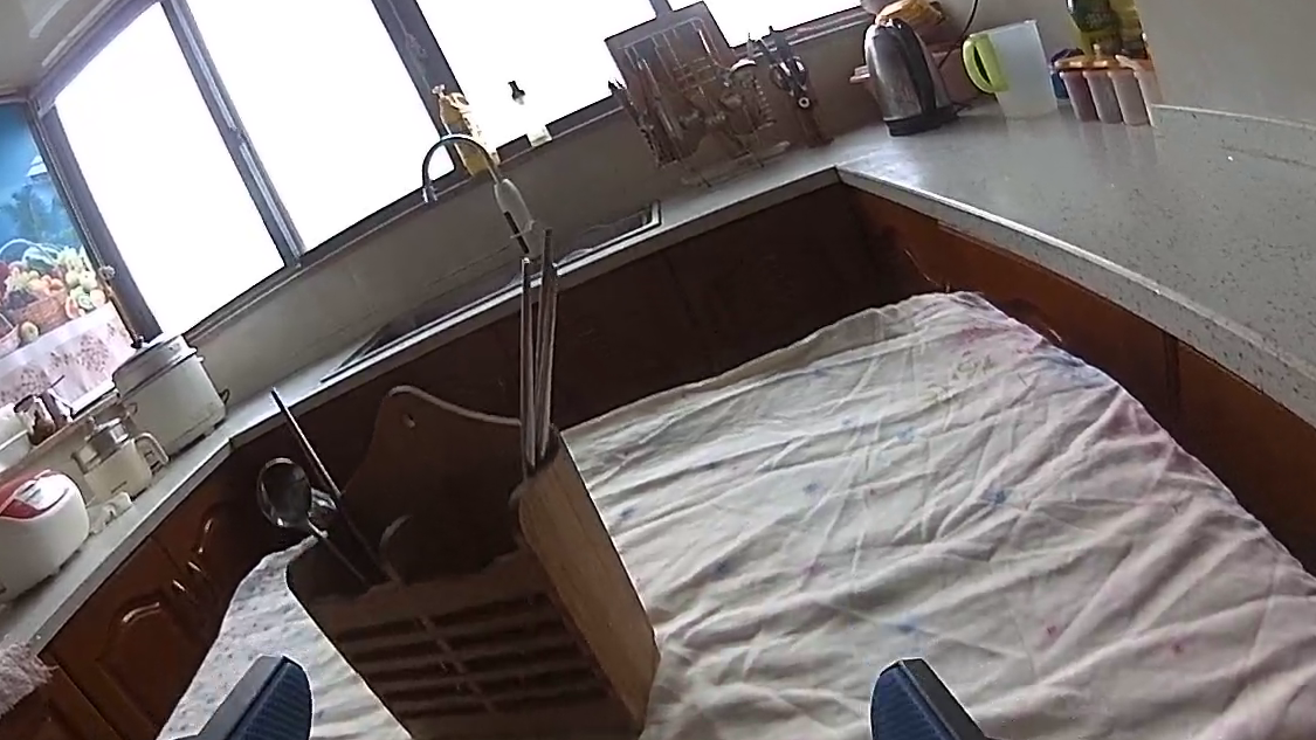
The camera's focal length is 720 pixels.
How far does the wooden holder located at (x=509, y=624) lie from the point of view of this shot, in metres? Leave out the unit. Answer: 0.319
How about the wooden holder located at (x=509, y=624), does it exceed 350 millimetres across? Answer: No.
